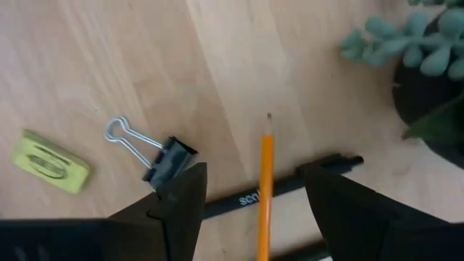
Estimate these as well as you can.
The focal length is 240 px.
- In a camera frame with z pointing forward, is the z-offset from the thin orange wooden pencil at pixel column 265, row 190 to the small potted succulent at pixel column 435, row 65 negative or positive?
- negative
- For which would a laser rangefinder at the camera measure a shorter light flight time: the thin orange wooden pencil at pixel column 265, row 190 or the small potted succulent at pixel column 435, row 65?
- the small potted succulent
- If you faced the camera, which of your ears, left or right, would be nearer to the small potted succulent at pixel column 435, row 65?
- left
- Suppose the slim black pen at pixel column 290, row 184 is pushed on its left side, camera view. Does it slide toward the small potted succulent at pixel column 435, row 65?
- yes
